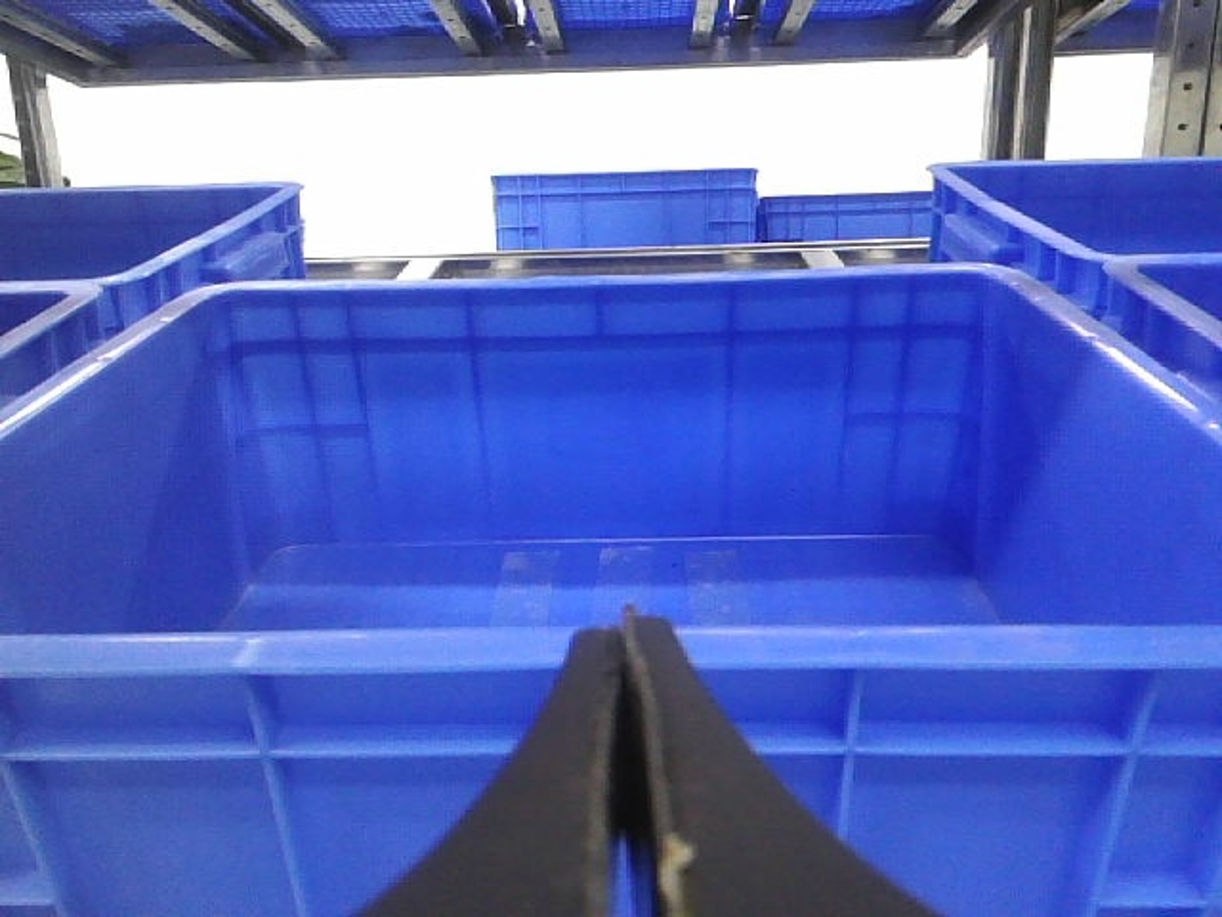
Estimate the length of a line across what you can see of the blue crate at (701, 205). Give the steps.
Actual span ≈ 42.6 cm
Edges: (498, 213), (757, 205)
Span in pixels = √((757 − 498)² + (213 − 205)²) = 259 px
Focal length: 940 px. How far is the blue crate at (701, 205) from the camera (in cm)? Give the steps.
Depth = focal length × actual span ÷ span in pixels = 940 × 42.6 ÷ 259 = 154.6 cm
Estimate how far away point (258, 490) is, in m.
0.535
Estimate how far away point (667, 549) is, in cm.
54.9
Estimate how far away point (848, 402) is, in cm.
51.9
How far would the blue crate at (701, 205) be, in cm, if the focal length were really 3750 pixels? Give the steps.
Depth = focal length × actual span ÷ span in pixels = 3750 × 42.6 ÷ 259 = 616.8 cm
